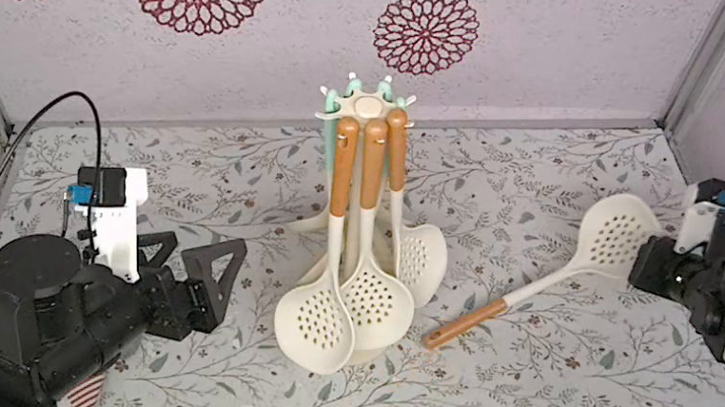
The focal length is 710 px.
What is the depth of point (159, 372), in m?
0.954
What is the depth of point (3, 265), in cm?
46.2
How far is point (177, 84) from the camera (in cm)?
120.4
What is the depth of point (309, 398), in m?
0.925
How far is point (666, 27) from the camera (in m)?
1.135
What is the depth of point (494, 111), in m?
1.275
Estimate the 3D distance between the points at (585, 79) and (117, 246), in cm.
95.1
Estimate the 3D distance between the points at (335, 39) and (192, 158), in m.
0.309
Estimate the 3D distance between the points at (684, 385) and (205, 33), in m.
0.859
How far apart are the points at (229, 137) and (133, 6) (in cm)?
27.1
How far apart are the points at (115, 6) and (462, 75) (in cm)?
58.5
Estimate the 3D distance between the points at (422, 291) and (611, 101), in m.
0.587
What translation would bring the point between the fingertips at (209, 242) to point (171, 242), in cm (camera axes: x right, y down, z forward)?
-3.9, 0.1, 2.0
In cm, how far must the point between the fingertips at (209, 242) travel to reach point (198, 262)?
9.8
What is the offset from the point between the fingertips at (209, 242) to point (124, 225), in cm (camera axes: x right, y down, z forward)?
-5.5, -2.0, -9.3
